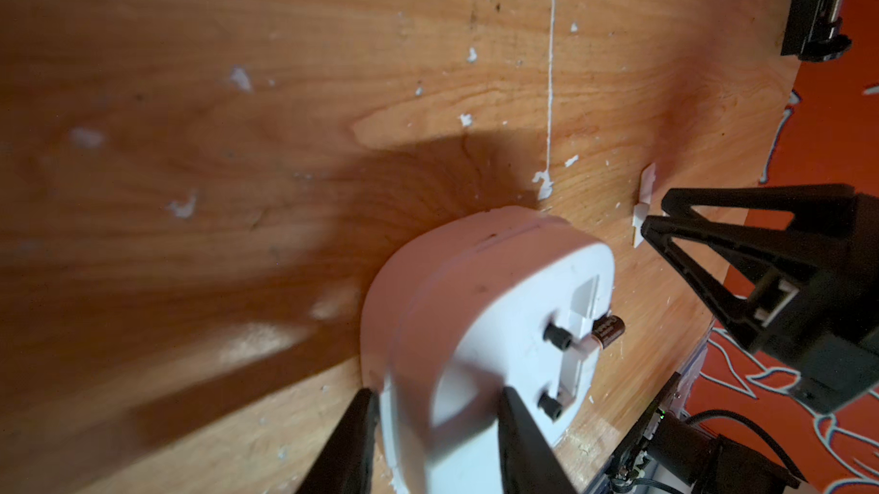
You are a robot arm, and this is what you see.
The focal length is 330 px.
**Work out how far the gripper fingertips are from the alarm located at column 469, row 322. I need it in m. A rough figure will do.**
0.03

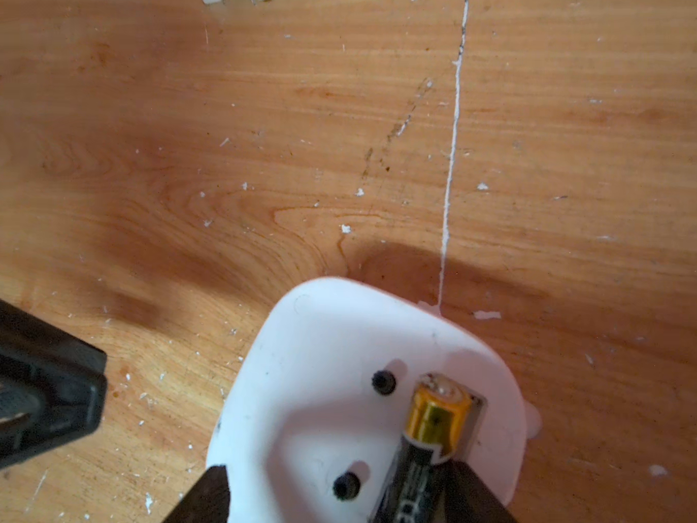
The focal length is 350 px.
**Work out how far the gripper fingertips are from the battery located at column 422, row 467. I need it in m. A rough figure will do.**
0.02

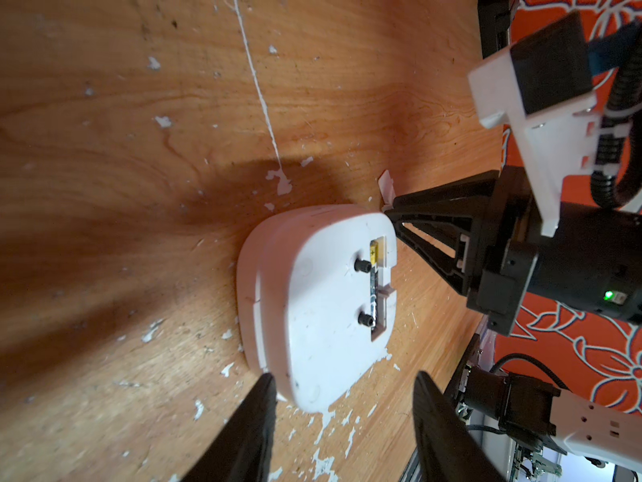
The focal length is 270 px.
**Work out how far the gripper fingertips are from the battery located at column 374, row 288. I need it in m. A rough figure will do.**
0.07

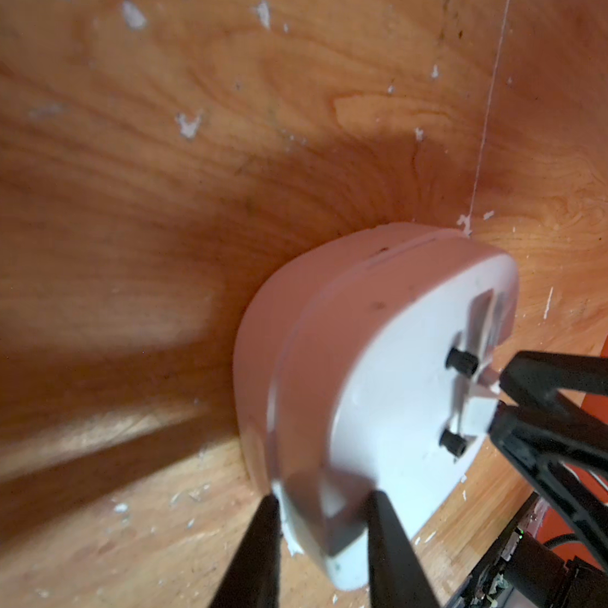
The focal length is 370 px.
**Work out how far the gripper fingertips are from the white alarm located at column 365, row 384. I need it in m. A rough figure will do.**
0.04

